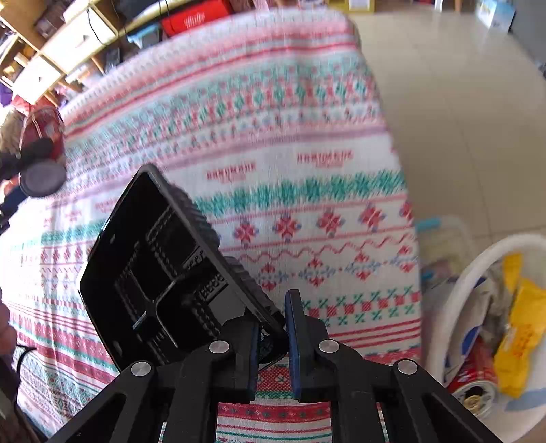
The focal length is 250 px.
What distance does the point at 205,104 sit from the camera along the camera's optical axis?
0.691 ft

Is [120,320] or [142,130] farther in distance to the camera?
[142,130]

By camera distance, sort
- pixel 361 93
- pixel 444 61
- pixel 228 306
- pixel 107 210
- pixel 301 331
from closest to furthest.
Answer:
1. pixel 301 331
2. pixel 228 306
3. pixel 361 93
4. pixel 107 210
5. pixel 444 61

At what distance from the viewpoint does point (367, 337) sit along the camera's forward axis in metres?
0.143

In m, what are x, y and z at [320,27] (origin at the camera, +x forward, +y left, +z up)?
(0.217, -0.053, 0.231)

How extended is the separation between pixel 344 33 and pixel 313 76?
86mm

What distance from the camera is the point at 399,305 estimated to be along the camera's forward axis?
0.144m

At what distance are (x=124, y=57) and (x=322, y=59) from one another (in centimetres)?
102.4

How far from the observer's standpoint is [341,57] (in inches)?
7.90

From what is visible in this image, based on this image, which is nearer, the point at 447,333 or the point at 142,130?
the point at 447,333

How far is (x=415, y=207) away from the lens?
1.499 ft

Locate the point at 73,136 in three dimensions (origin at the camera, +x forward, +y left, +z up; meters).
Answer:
(0.273, 0.300, 0.141)

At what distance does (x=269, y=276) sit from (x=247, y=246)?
25 mm

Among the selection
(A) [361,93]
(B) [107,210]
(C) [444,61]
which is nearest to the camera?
(A) [361,93]

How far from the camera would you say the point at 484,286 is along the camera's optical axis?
14.6 cm

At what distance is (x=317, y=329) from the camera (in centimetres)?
7.7

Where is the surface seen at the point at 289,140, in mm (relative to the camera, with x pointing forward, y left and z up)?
(182, -12, 67)

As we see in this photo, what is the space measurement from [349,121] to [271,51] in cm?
11.9

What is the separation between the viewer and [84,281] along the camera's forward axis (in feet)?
0.427

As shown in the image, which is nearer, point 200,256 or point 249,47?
point 200,256

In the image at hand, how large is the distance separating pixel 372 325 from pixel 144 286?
139mm

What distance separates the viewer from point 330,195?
168 millimetres

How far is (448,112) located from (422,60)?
0.209 m
